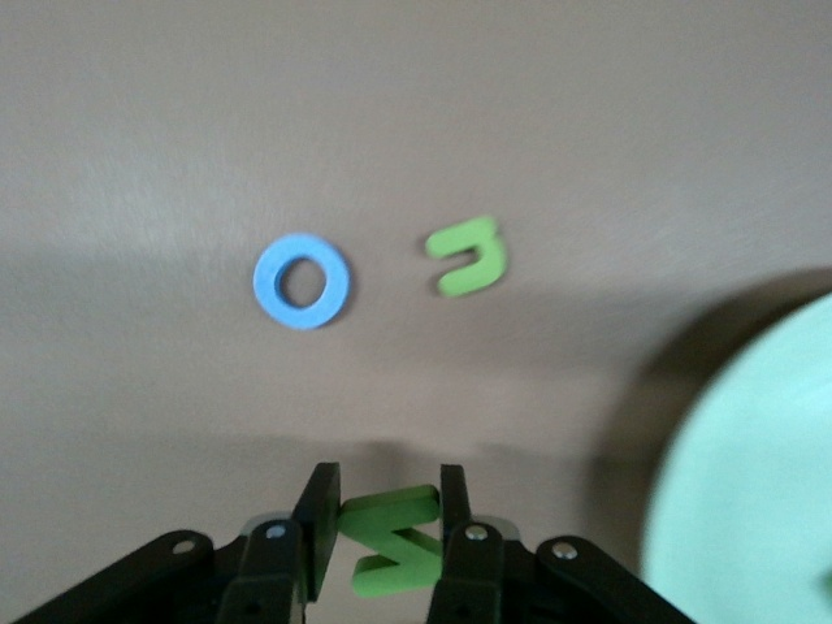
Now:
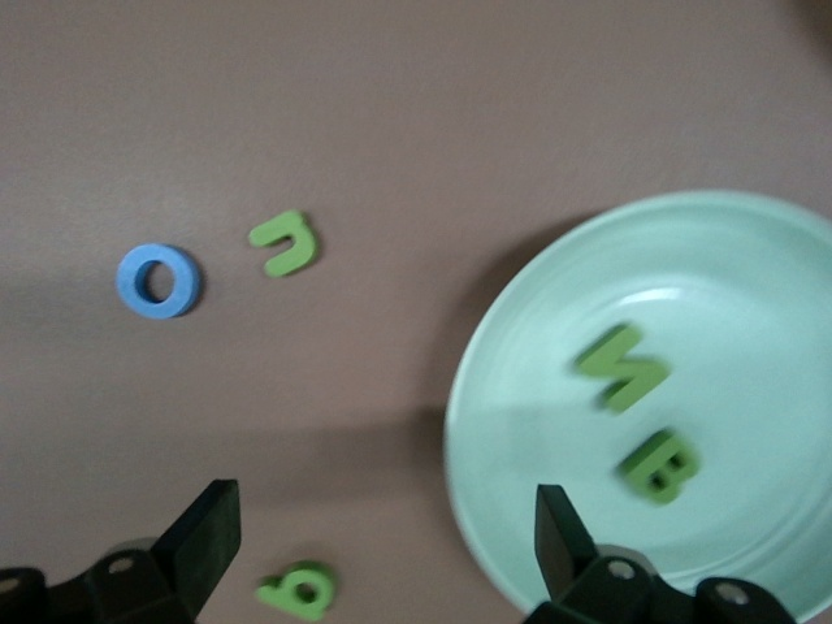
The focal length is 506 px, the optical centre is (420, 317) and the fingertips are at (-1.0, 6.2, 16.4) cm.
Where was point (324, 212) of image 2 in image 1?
[518, 226]
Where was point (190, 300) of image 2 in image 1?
[340, 311]
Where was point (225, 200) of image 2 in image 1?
[399, 197]
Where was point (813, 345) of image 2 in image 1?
out of view
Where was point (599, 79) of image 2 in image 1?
out of view
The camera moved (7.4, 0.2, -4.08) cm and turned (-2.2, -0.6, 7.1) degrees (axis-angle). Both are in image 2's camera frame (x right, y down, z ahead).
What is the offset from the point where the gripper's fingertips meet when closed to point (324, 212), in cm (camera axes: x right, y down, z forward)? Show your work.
In image 1: (518, 226)
Lens distortion: small
Corrected for the turn = (518, 226) rotated by (2.2, 0.6, -7.1) degrees = (511, 194)
Parallax in x = 511 - 324 = 187 px
Pixels from centre = 511 - 420 = 91 px
Depth = (focal length × move right - pixels from centre × move ahead) / parallax = (506 × 7.4 - 91 × (-4.08)) / 187 = (3744.4 - (-371.28)) / 187 = 4115.68 / 187 = 22.0 cm
Right of the camera = (x - centre x) × depth / focal length = (324 - 420) × 22.0 / 506 = -4.2 cm
Down from the camera = (y - centre y) × depth / focal length = (212 - 317) × 22.0 / 506 = -4.6 cm
From the fingertips = (right, down, depth) - fingertips = (-4.2, -4.6, 22.0) - (-1.0, 6.2, 16.4) = (-3.2, -10.8, 5.6) cm
Would closing now pinch that exact spot? no
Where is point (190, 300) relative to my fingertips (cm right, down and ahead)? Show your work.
In image 1: (340, 311)
Lens distortion: small
Corrected for the turn = (340, 311) rotated by (2.2, 0.6, -7.1) degrees = (344, 301)
Parallax in x = 344 - 190 = 154 px
Pixels from centre = 344 - 420 = -76 px
Depth = (focal length × move right - pixels from centre × move ahead) / parallax = (506 × 7.4 - (-76) × (-4.08)) / 154 = (3744.4 - 310.08) / 154 = 3434.32 / 154 = 22.3 cm
Right of the camera = (x - centre x) × depth / focal length = (190 - 420) × 22.3 / 506 = -10.1 cm
Down from the camera = (y - centre y) × depth / focal length = (300 - 317) × 22.3 / 506 = -0.7 cm
From the fingertips = (right, down, depth) - fingertips = (-10.1, -0.7, 22.3) - (-1.0, 6.2, 16.4) = (-9.1, -6.9, 5.9) cm
Would closing now pinch that exact spot? no
